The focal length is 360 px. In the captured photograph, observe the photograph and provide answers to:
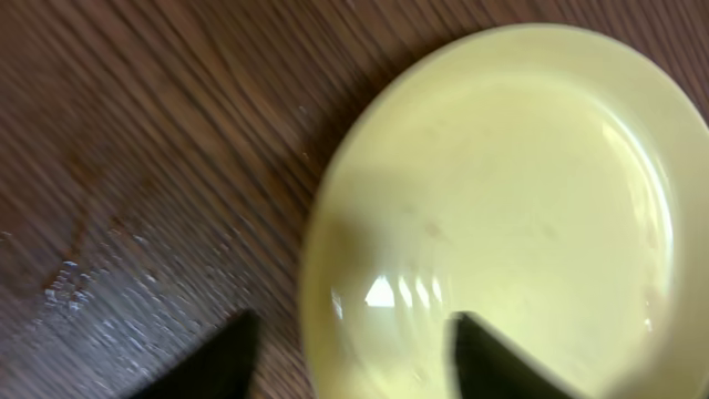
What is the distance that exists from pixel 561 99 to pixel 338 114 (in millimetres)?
91

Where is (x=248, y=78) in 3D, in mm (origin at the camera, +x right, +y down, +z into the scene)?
(-39, -44, 129)

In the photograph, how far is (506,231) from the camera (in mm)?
155

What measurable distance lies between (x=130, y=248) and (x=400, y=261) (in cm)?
10.2

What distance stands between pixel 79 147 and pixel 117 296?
5.4 centimetres

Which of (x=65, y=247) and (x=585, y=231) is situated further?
(x=585, y=231)

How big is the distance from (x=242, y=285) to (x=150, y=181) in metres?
0.05

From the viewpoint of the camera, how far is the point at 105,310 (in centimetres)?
13.0

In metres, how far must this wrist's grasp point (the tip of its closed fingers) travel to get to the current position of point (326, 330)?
0.05

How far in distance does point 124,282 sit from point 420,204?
115 mm

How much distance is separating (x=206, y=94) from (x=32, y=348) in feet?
0.36

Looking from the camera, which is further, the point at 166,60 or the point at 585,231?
the point at 585,231

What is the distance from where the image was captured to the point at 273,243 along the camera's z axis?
5.47 inches

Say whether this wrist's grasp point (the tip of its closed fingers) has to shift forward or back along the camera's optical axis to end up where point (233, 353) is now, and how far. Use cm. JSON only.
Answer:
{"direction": "back", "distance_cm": 2.1}

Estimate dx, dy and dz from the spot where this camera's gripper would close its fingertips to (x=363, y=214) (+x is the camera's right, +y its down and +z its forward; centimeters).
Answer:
(0.4, -2.8, 4.3)

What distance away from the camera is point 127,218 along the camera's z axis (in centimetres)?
12.7

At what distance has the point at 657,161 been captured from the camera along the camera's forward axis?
6.08 inches

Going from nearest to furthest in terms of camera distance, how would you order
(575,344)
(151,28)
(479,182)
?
(151,28) → (479,182) → (575,344)

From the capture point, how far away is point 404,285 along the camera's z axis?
149 millimetres

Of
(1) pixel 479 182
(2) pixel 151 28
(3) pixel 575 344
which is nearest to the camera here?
(2) pixel 151 28

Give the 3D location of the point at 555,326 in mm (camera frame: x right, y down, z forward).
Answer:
(93, 59, 167)

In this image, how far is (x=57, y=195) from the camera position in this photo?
12.2cm

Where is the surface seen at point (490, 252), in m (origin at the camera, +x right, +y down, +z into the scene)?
(0.058, 0.022, 0.155)

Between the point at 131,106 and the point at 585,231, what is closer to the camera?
the point at 131,106

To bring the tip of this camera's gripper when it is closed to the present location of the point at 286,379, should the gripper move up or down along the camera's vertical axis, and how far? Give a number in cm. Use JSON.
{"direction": "down", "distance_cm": 4.0}

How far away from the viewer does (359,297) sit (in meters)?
0.15

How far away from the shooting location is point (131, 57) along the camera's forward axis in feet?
0.40
